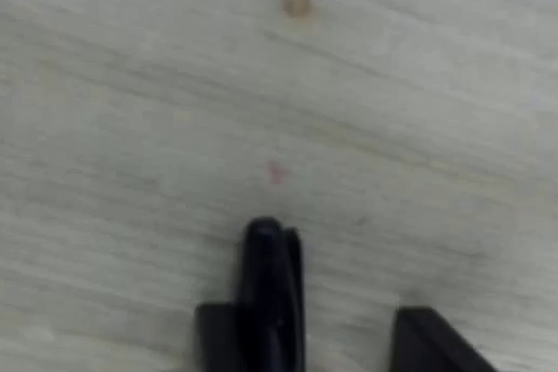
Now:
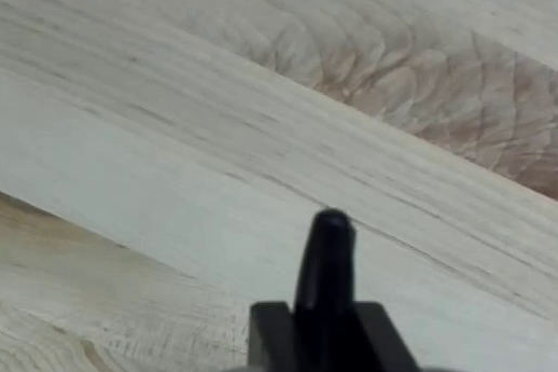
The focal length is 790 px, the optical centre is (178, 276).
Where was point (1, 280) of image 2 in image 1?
out of view
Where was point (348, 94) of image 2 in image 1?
out of view
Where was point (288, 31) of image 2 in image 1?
out of view
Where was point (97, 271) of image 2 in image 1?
out of view
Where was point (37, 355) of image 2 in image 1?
out of view
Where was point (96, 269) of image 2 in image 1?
out of view
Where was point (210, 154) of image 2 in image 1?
out of view
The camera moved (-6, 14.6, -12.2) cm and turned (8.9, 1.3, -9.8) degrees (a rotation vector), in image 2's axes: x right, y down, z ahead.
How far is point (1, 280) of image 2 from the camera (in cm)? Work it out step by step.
Same point in image 1: out of view, so can't triangulate
Depth ≈ 32.0 cm
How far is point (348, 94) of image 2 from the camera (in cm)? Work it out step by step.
Same point in image 1: out of view, so can't triangulate
Depth ≈ 29.6 cm
